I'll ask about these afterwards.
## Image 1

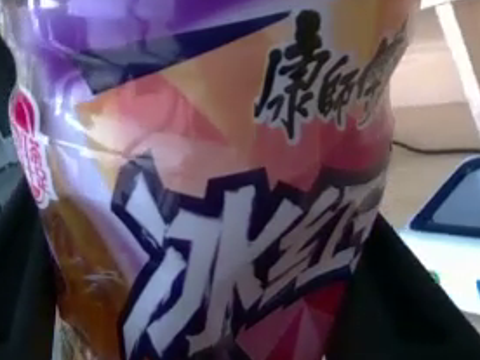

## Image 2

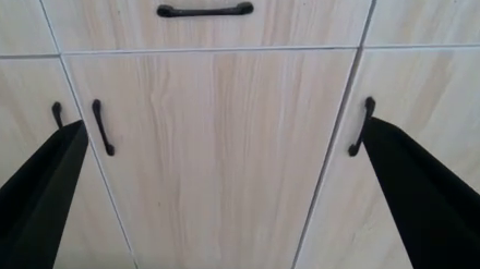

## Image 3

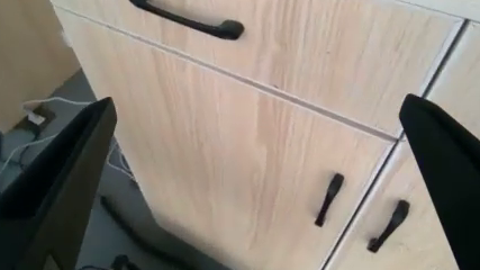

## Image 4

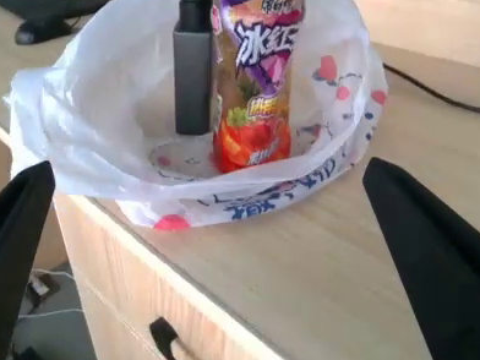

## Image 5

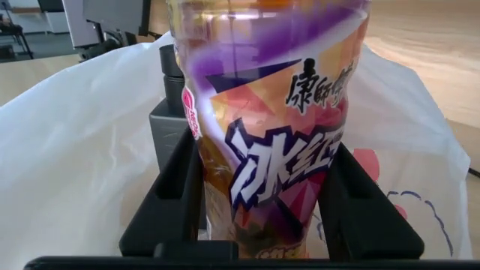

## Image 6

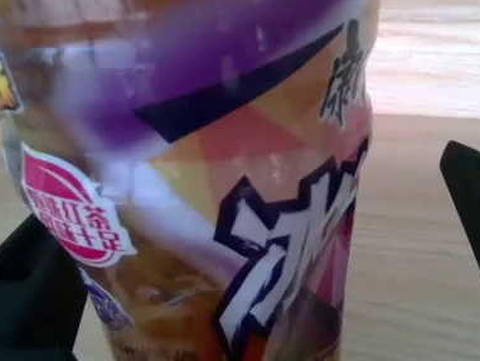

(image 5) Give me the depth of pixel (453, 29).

roughly 30.0 cm

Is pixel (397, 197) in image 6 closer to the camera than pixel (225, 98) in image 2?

yes

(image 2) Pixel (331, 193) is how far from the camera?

roughly 74.1 cm

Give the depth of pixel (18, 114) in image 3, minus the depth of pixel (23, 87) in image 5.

79.9 cm

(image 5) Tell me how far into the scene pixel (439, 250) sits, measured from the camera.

roughly 20.0 cm

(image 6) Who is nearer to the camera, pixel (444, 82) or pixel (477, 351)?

pixel (477, 351)

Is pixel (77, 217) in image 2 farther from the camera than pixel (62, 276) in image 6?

yes

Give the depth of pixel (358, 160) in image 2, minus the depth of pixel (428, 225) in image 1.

22.7 cm

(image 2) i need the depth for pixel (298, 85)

roughly 53.3 cm

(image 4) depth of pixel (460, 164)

roughly 41.4 cm

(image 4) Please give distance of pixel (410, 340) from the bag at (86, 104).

roughly 29.7 cm

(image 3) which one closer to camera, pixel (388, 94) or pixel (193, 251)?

pixel (388, 94)

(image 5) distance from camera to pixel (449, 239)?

roughly 21.0 cm

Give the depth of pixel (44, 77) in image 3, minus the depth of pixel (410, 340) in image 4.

112.5 cm

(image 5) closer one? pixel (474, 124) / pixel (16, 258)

pixel (16, 258)

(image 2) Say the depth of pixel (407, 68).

roughly 51.9 cm

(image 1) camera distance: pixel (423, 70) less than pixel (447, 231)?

no

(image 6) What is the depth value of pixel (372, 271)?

roughly 23.0 cm

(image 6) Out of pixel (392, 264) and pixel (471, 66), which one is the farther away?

pixel (471, 66)

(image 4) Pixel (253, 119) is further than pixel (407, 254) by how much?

roughly 20.0 cm

